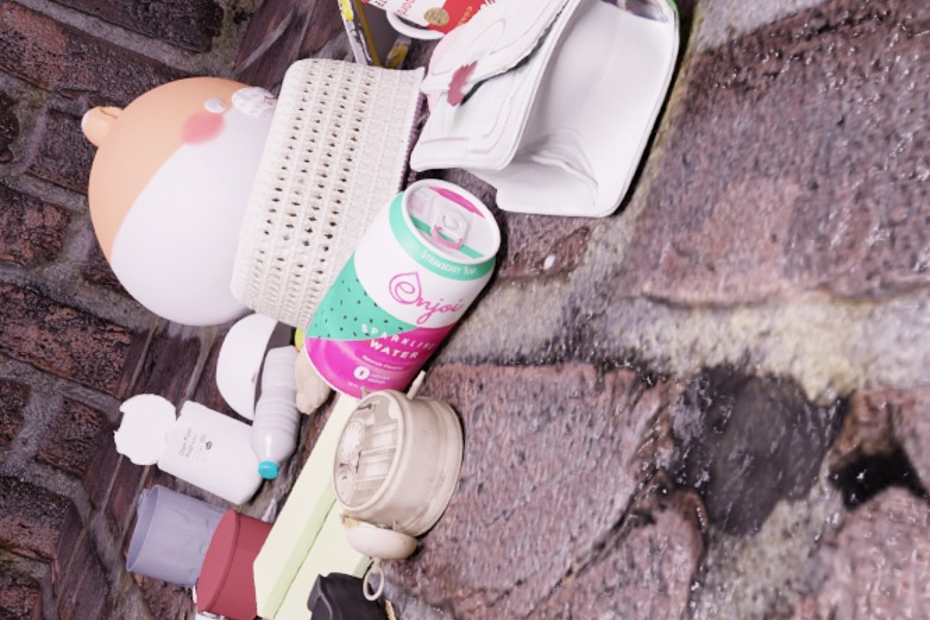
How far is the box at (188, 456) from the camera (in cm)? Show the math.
Edges: (121, 420), (262, 478)
Real span ≈ 15.4 cm
Span in pixels = sqrt((262 - 121)^2 + (478 - 420)^2) = 152 px
Focal length ≈ 1280 px
Distance = focal length * real span / span in pixels = 1280 * 15.4 / 152 = 129.7 cm
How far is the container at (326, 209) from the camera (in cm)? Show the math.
Edges: (366, 65), (290, 325)
Real span ≈ 23.2 cm
Span in pixels = sqrt((366 - 290)^2 + (325 - 65)^2) = 271 px
Distance = focal length * real span / span in pixels = 1280 * 23.2 / 271 = 109.6 cm
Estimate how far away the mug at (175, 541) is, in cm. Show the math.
Edges: (186, 494), (155, 578)
Real span ≈ 8.7 cm
Span in pixels = sqrt((186 - 155)^2 + (578 - 494)^2) = 90 px
Distance = focal length * real span / span in pixels = 1280 * 8.7 / 90 = 123.7 cm
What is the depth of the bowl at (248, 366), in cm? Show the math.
Edges: (272, 318), (227, 405)
Real span ≈ 10.0 cm
Span in pixels = sqrt((272 - 227)^2 + (405 - 318)^2) = 98 px
Distance = focal length * real span / span in pixels = 1280 * 10.0 / 98 = 130.6 cm
